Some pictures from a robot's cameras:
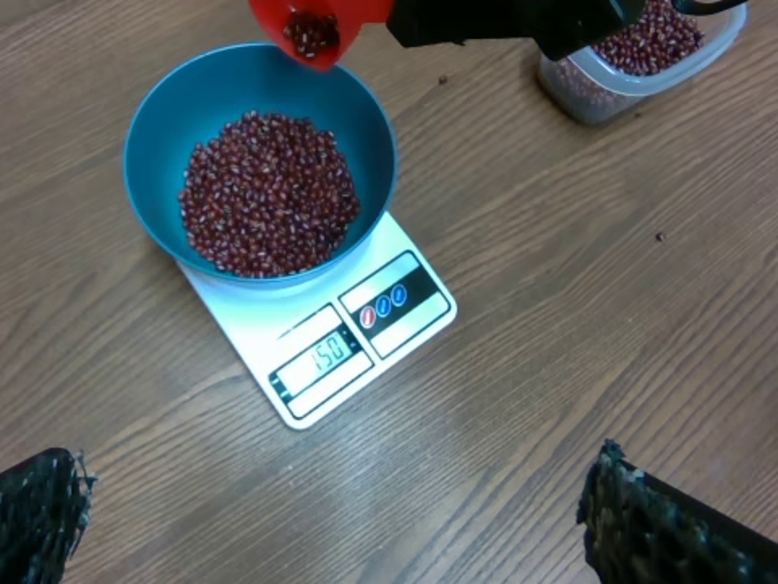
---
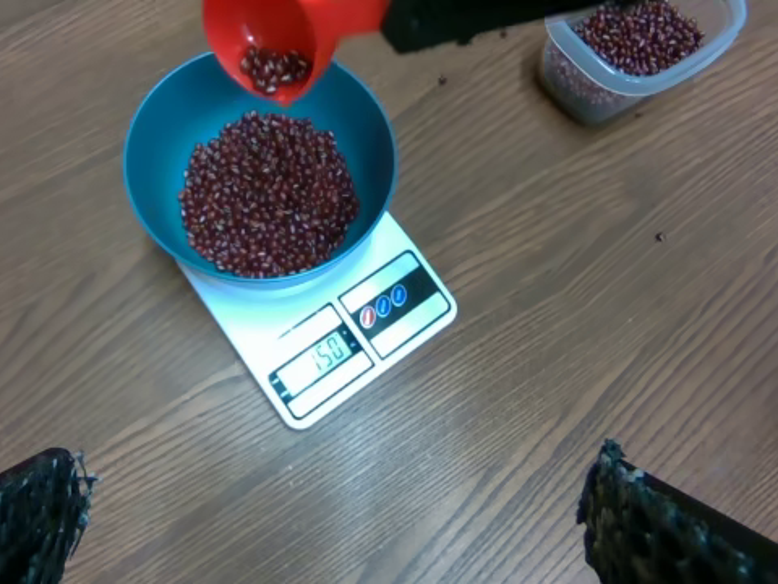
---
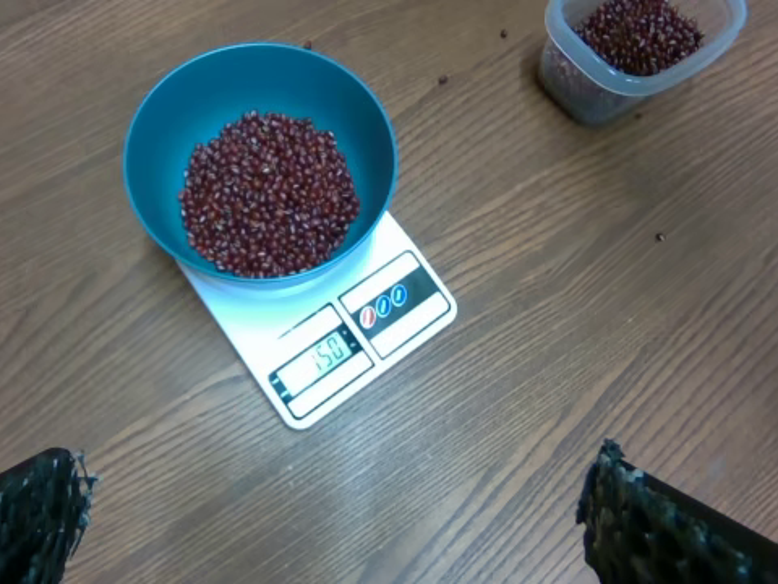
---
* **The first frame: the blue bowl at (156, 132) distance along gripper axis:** 0.284 m
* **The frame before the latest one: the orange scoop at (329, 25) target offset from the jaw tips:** left by 0.003 m, up by 0.077 m and forward by 0.174 m
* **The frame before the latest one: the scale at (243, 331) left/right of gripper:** left
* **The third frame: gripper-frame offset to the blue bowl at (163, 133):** left by 0.117 m, up by 0.014 m and forward by 0.289 m
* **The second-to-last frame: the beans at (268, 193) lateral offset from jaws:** left by 0.049 m
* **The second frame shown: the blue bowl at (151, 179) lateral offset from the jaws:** left by 0.122 m
